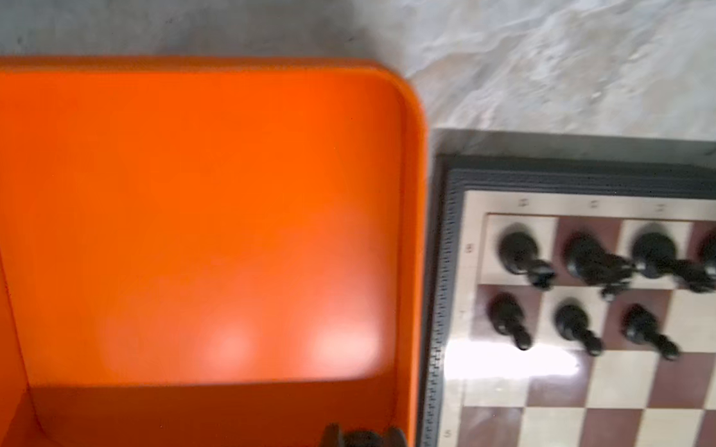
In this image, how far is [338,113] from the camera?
186 millimetres

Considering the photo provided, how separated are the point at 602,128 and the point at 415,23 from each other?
3.81 inches

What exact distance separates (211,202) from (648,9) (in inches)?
8.11

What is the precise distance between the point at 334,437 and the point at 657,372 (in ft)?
0.65

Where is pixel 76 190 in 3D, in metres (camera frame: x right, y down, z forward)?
(-0.124, -0.014, 0.191)

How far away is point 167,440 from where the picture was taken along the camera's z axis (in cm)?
23.2

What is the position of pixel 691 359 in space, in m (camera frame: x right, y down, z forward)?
(0.163, 0.061, 0.216)

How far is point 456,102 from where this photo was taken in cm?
19.0

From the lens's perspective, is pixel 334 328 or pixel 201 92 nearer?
pixel 201 92

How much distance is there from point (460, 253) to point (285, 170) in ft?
0.28

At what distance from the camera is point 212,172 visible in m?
0.19

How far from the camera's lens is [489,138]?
19.5 centimetres

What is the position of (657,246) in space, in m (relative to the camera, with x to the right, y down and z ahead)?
(0.130, 0.009, 0.190)

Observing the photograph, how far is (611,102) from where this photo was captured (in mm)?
193

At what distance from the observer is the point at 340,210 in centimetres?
19.9

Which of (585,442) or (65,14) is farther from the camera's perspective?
(585,442)

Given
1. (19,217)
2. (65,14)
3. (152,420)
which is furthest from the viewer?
(152,420)

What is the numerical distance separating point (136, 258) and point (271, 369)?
82 mm

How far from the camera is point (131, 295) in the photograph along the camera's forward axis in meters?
0.21

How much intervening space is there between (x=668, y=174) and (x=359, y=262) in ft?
0.47

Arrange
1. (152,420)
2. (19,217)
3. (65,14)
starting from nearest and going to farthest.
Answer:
(65,14), (19,217), (152,420)

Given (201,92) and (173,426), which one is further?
(173,426)

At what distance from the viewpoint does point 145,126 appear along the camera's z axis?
7.24 inches
